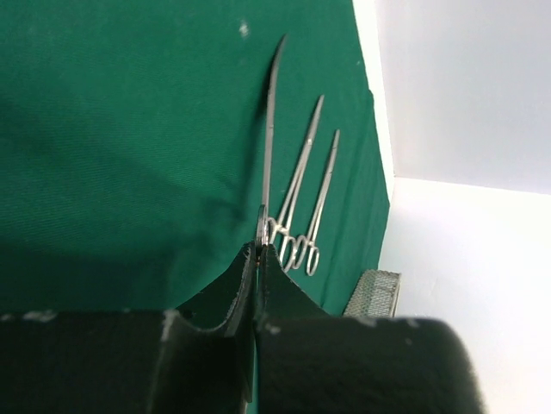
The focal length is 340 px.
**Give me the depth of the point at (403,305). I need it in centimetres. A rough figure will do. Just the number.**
89

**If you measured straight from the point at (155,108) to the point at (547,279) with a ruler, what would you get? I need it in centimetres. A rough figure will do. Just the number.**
99

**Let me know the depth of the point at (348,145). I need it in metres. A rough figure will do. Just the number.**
0.37

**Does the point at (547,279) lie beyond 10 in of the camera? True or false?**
True

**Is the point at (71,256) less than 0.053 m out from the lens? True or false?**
False

